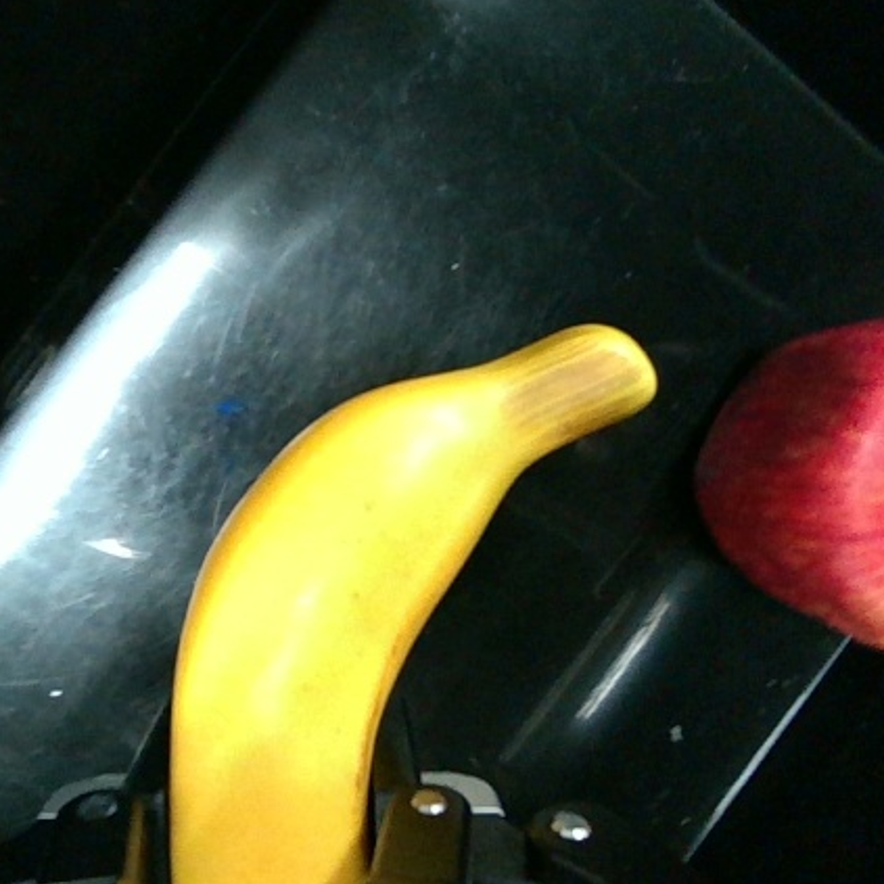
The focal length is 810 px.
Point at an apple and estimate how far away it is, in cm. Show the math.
Position in the image: (847, 467)
Edges: (846, 327), (846, 632)
Size in pixels = 632 − 327 = 305 px
True size ≈ 6.2 cm
Depth = focal length × true size ÷ size in pixels = 810 × 6.2 ÷ 305 = 16.5 cm
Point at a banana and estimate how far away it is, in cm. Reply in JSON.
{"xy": [327, 571], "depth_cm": 12.1}
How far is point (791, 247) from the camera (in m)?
0.209
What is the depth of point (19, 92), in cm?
12.3
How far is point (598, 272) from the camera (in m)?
0.204
